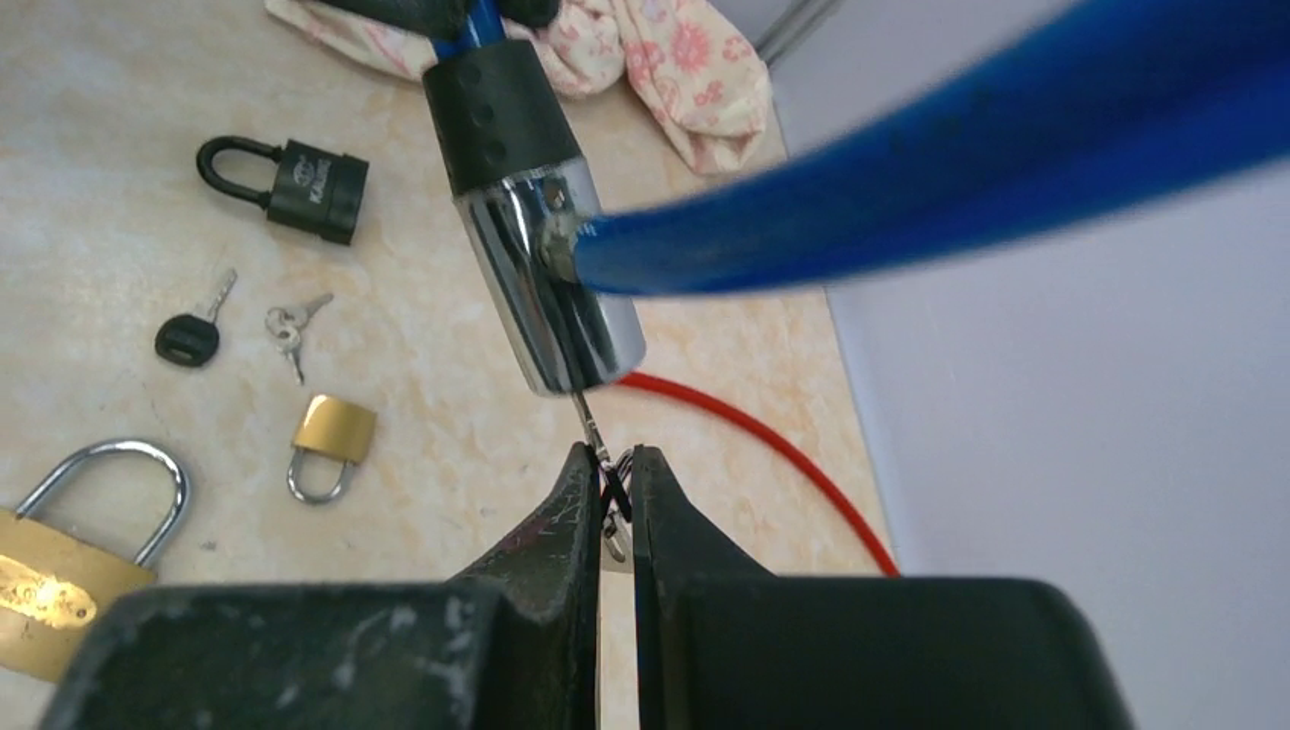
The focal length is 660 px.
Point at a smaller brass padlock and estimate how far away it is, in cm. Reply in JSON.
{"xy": [338, 425], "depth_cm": 36.2}
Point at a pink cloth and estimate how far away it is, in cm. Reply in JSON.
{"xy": [670, 41], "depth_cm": 59.9}
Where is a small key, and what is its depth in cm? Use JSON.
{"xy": [186, 342], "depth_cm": 33.9}
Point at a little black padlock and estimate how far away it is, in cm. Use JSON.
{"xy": [311, 201], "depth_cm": 38.5}
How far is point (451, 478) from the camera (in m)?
0.400
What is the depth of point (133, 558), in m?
0.301
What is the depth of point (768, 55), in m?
0.805
